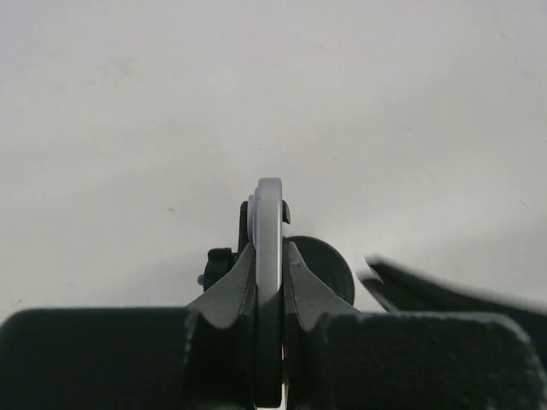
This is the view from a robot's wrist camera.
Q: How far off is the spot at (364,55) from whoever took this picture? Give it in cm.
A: 43.6cm
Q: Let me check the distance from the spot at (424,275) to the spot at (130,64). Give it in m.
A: 0.434m
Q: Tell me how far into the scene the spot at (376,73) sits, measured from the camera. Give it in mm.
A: 431mm
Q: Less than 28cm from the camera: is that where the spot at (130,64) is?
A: No
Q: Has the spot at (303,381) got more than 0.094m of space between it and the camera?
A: No
